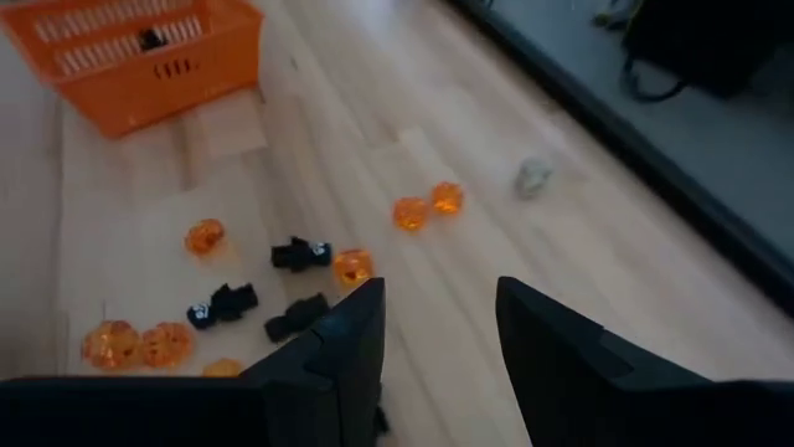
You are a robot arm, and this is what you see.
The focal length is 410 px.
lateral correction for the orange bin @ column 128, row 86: left
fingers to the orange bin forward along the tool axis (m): 0.195
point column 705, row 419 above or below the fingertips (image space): below
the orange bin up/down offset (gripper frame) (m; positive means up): 0.049
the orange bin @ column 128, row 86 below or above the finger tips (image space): above
